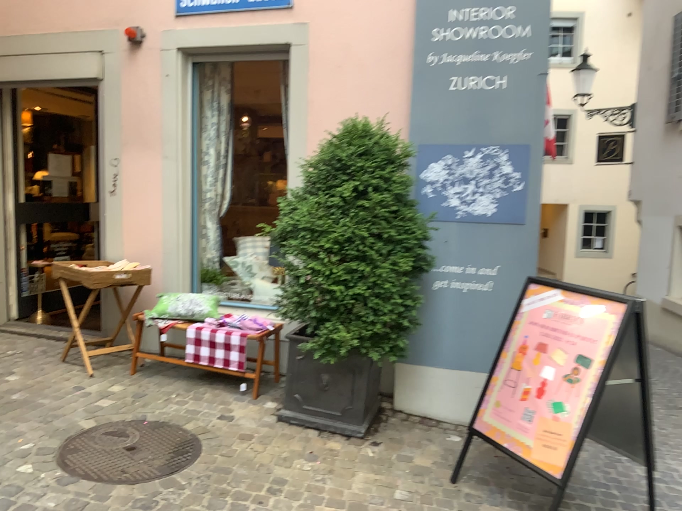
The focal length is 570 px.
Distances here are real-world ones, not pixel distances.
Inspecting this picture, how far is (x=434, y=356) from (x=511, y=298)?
2.07 feet

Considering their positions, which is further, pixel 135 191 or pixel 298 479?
pixel 135 191

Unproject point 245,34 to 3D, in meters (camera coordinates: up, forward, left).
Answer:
(1.64, 4.21, 0.67)

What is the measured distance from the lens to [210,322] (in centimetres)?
393

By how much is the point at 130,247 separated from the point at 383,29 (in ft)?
8.56

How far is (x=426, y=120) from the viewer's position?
3.75m

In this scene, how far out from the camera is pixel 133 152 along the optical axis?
4594 mm

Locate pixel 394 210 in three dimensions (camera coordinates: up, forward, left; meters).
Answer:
(0.25, 3.12, -0.32)

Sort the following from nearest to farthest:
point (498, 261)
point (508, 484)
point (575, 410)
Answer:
point (575, 410)
point (508, 484)
point (498, 261)

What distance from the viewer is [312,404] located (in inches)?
136

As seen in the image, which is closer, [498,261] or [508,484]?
[508,484]

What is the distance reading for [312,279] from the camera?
123 inches

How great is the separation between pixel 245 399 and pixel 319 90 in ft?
7.21

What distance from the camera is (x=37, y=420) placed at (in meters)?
3.03

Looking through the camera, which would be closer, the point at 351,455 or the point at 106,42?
the point at 351,455

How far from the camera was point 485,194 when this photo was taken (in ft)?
11.9

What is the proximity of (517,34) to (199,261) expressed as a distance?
2977 millimetres

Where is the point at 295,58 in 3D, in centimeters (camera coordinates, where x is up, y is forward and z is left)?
(143, 412, 29)

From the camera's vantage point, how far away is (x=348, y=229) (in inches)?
118

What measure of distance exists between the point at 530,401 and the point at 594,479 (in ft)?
2.52

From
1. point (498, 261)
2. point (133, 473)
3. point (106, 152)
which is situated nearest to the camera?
point (133, 473)

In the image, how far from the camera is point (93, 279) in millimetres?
3918

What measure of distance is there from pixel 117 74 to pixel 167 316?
2.06 metres
